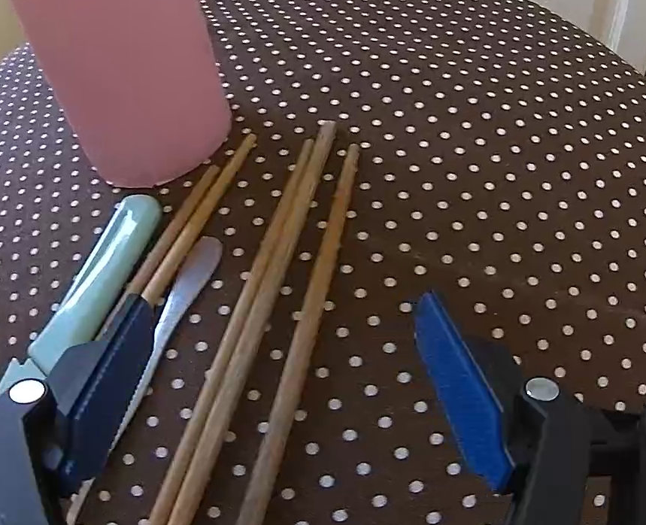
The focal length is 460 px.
Input: does the mint-handled knife seen at (94, 280) exceed 350 mm in distance from the camera
(a) Yes
(b) No
Output: b
Input: If I'm looking through this camera, how far away is the point at (3, 283)?
(a) 125 mm
(b) 181 mm
Output: b
Input: Which has more distance from the camera: the metal spoon handle seen at (184, 286) or the point at (150, 419)?
(a) the point at (150, 419)
(b) the metal spoon handle seen at (184, 286)
Output: b
Input: What distance is the point at (64, 98) from the camera at?
(a) 173 mm
(b) 105 mm
(c) 284 mm
(d) 64 mm
Output: a
Input: Give me the range from the camera to the point at (544, 277).
(a) 255 mm
(b) 165 mm
(c) 609 mm
(d) 394 mm
Output: b
Input: For this image, is the camera closer to the point at (379, 39) or not, when compared with the point at (142, 511)?
(a) No
(b) Yes
Output: a
Input: How far back from the lens is the point at (423, 217)?
(a) 270 mm
(b) 392 mm
(c) 186 mm
(d) 128 mm
Output: c
